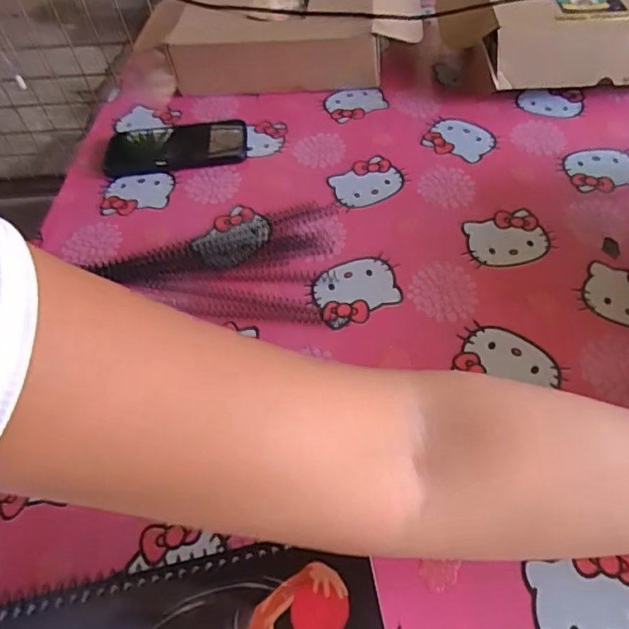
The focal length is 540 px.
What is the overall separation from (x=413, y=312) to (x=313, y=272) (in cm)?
10.5

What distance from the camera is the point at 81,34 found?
3.429 feet

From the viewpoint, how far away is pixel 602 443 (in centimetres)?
22.3

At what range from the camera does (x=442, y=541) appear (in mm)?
222

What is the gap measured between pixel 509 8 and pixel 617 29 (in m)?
0.131

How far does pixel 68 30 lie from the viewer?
3.474ft

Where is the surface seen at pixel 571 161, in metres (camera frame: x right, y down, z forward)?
(0.286, -0.171, 0.577)

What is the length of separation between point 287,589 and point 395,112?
0.583 metres

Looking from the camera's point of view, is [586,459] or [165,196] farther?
[165,196]

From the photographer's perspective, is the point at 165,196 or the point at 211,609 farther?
the point at 165,196

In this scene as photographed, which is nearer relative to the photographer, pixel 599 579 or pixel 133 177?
pixel 599 579

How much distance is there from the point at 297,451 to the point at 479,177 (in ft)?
1.569

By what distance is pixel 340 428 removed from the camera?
0.196 meters

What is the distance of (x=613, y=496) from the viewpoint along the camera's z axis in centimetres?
22.5

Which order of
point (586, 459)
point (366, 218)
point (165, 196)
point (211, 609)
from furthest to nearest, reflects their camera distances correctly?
point (165, 196), point (366, 218), point (211, 609), point (586, 459)

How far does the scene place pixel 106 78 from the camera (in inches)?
41.47

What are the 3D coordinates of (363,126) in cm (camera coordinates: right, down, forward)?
(6.2, -23.3, 66.4)

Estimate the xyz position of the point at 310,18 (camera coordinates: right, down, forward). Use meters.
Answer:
(-0.004, -0.380, 0.690)

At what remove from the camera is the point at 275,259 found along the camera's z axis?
0.535 metres

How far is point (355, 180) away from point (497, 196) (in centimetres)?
15.6

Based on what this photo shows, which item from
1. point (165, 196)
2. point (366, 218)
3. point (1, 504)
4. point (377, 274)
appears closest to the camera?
point (1, 504)

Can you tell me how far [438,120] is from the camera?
0.653 m

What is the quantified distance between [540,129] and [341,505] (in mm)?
575
